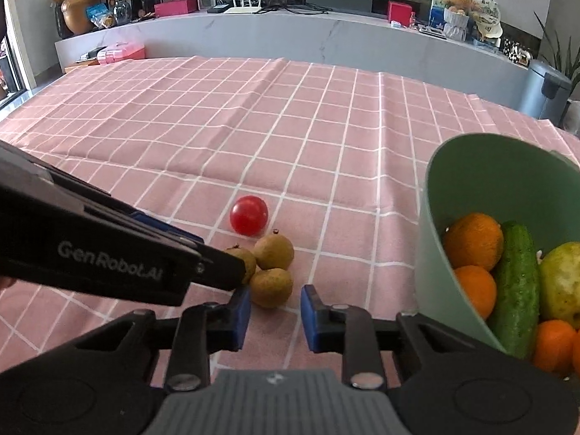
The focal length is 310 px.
If the robot picked up the cucumber, which horizontal direction would it need to carry it to reach the longan?

Left

Does sliding the red cherry tomato @ (x=249, y=215) across to the green bowl @ (x=431, y=228) bring it closer to the camera or take it farther from the camera?

Closer

Toward the red cherry tomato @ (x=249, y=215), how far does the cucumber @ (x=517, y=287) need to go in each camera direction: left/right, up/down, forward/back? No need to be exact.

163 mm to the left, 43 mm up, 74 mm forward

Imagine the robot picked up the green bowl @ (x=431, y=228) and placed it at the longan. Would it have moved the object closer to the camera or farther from the camera?

Farther

In terms of the image's left and right, which way does the red cherry tomato @ (x=249, y=215) go to reach the green bowl @ (x=431, y=228)?

Right

Is the red cherry tomato @ (x=249, y=215) narrower than 14 mm or not?

Nope

